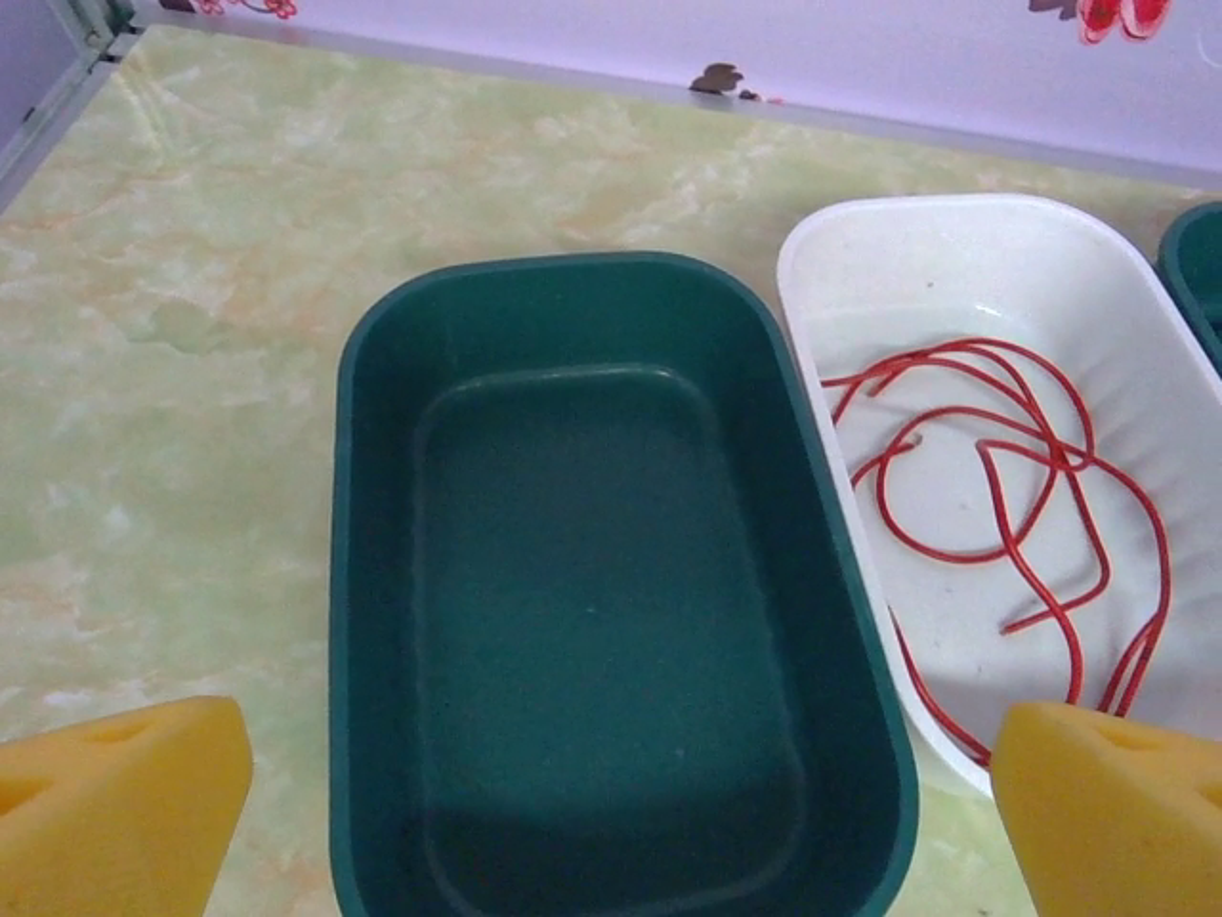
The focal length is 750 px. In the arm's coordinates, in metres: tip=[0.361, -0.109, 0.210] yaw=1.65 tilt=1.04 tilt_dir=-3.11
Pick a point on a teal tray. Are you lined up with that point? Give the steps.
Teal tray: at (613, 702)
Going straight down, the gripper lands at: (573, 820)
Offset right in the image: about 0.013 m
Offset up in the image: about 0.040 m
Image right, in the arm's axes = (cos(yaw), sin(yaw)) = (cos(1.65), sin(1.65)) = (-0.079, 0.997)
Image up, in the arm's axes = (-sin(yaw), cos(yaw)) = (-0.997, -0.079)
Move = offset right * image right + offset up * image up = 0.013 * (-0.079, 0.997) + 0.040 * (-0.997, -0.079) = (-0.041, 0.010) m
Target = tip + move = (0.361, -0.109) + (-0.041, 0.010) = (0.320, -0.099) m
Distance to move = sqrt((-0.041)^2 + 0.010^2) = 0.042 m
Lined up (within 0.02 m)? 0.042 >= 0.02, so no
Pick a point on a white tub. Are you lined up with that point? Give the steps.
White tub: at (881, 277)
Going straight down, the gripper lands at: (573, 820)
Offset right in the image: about 0.137 m
Offset up in the image: about 0.233 m
Image right, in the arm's axes = (cos(yaw), sin(yaw)) = (cos(1.65), sin(1.65)) = (-0.079, 0.997)
Image up, in the arm's axes = (-sin(yaw), cos(yaw)) = (-0.997, -0.079)
Move = offset right * image right + offset up * image up = 0.137 * (-0.079, 0.997) + 0.233 * (-0.997, -0.079) = (-0.243, 0.118) m
Target = tip + move = (0.361, -0.109) + (-0.243, 0.118) = (0.118, 0.009) m
Distance to move = sqrt((-0.243)^2 + 0.118^2) = 0.270 m
Lined up (within 0.02 m)? 0.270 >= 0.02, so no
